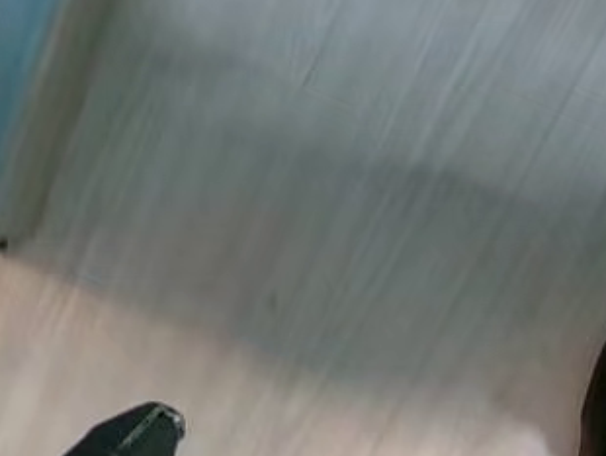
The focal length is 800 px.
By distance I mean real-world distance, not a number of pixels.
dist point (51, 267) to point (178, 108)	17.5 cm
point (8, 171)/point (112, 431) farther from lens	point (8, 171)
point (51, 267) z distance from camera	69.3 cm
